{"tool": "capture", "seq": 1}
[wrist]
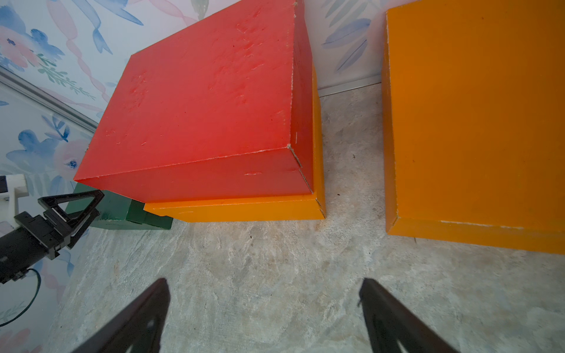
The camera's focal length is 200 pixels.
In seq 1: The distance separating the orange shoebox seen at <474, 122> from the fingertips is 11.3 inches.
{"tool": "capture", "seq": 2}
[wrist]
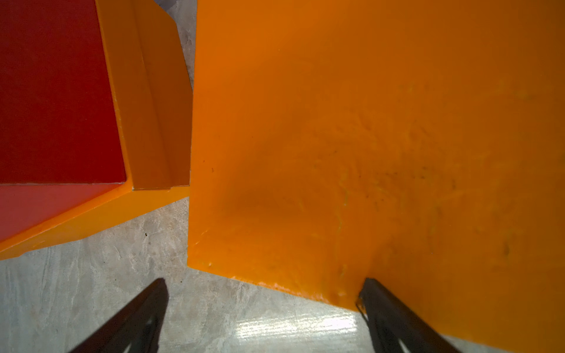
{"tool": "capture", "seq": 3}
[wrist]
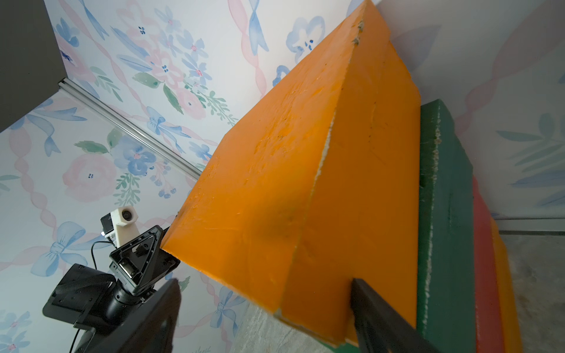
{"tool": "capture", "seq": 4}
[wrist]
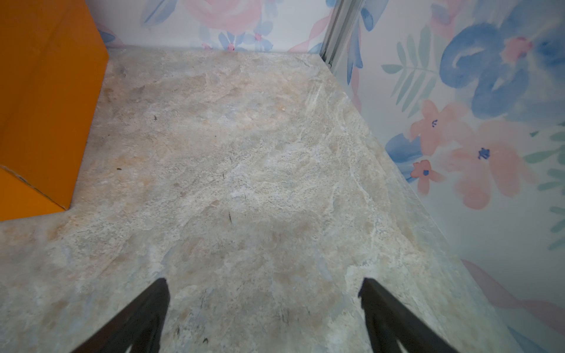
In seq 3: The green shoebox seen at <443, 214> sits 6.6 inches from the gripper's fingertips.
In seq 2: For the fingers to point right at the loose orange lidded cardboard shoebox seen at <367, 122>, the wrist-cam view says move up.
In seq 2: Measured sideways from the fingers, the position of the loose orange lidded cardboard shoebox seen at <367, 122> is 2.0 inches right.
